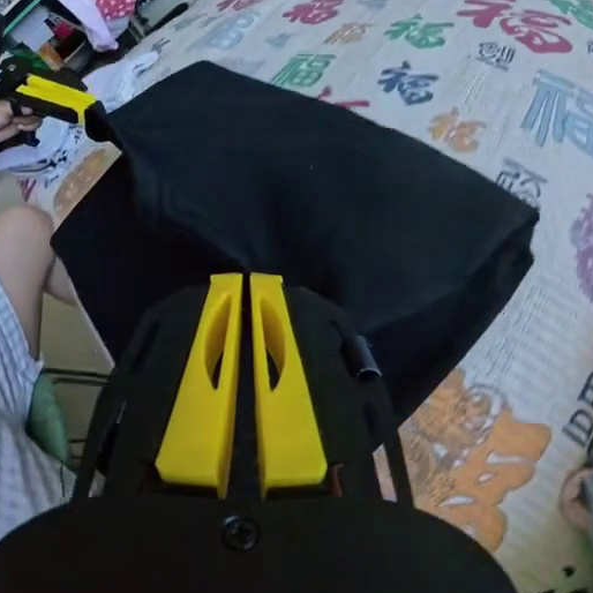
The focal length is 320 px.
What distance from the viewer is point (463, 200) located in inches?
10.77

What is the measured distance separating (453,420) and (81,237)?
534 millimetres

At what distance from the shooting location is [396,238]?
274mm

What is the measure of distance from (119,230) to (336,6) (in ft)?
1.848

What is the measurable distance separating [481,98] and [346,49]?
21.5 cm

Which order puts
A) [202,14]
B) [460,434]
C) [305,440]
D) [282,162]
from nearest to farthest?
[305,440], [460,434], [282,162], [202,14]

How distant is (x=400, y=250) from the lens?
10.61 inches

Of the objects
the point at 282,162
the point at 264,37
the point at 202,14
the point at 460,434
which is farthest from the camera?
the point at 202,14

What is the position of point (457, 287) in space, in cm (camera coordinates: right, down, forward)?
(13.4, -0.6, 25.3)

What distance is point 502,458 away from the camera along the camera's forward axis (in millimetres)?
211

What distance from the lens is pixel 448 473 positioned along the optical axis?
0.719 feet

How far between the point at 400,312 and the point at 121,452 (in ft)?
0.770

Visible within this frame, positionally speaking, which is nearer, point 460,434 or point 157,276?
point 460,434

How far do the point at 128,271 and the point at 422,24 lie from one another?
1.870ft

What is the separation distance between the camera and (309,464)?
0.205 ft

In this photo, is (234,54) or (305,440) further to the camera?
(234,54)

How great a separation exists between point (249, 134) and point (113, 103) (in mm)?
424

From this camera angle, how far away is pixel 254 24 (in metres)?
0.500

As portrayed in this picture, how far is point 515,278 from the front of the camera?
24.8 cm

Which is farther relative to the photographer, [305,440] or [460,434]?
[460,434]

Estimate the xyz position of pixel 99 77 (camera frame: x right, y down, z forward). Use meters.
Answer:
(-0.456, -0.531, 0.573)

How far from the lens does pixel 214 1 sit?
2.129 ft

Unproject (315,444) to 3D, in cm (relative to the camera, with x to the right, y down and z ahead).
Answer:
(0.5, 3.2, 6.6)
